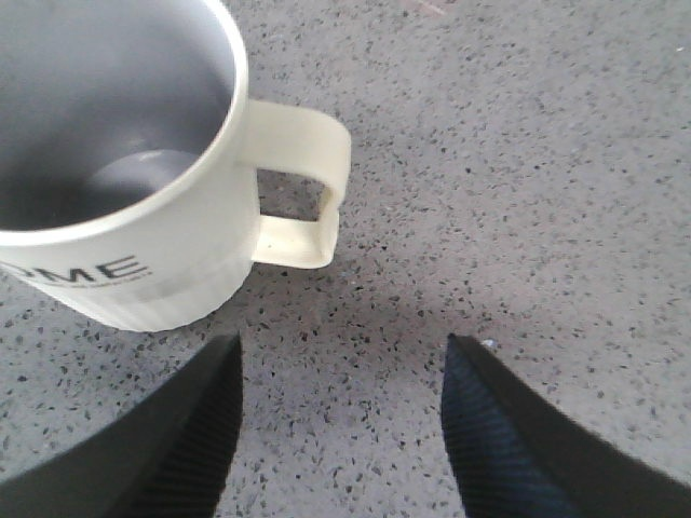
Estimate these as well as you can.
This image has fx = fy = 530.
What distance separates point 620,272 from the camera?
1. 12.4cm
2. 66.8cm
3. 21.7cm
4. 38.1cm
3.
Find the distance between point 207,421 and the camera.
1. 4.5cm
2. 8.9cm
2.
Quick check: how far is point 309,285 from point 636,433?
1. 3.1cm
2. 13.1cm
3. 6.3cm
2.
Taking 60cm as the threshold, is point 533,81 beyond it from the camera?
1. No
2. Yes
1.
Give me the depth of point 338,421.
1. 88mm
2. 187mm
2.
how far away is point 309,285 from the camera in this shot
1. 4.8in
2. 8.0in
2.
